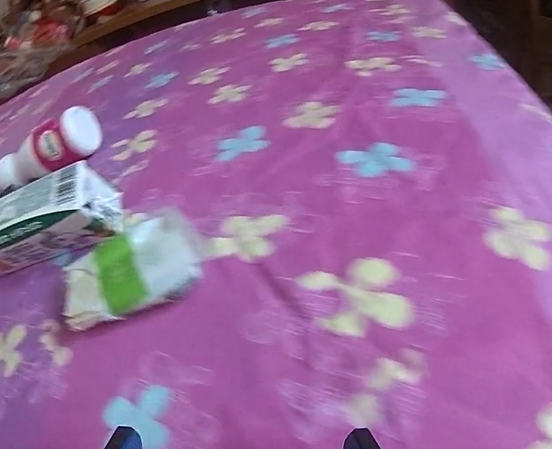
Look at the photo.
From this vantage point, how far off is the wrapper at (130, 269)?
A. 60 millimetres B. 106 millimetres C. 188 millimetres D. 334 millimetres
C
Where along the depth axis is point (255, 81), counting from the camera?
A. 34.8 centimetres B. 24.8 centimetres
A
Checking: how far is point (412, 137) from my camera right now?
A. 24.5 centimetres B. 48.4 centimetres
A
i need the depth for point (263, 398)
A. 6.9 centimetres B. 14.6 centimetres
B
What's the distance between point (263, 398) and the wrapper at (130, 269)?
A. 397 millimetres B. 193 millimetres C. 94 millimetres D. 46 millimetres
C
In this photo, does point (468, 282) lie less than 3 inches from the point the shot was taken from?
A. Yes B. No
B
